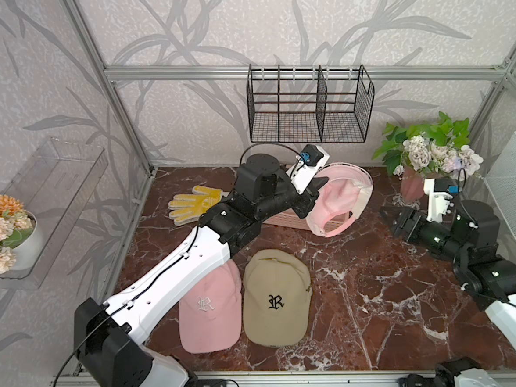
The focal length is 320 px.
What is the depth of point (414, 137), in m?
0.862
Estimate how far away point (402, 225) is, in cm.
64.5
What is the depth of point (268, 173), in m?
0.524
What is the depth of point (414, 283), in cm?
93.6
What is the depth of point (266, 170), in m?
0.529
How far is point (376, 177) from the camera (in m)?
1.202
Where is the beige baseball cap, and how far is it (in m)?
(277, 286), 0.830 m
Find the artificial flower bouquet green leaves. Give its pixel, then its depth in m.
(442, 145), 0.870 m
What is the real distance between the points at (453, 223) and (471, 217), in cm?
4.0
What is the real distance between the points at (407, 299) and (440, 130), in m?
0.477
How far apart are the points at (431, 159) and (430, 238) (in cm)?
31.1
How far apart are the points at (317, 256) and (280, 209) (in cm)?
43.2
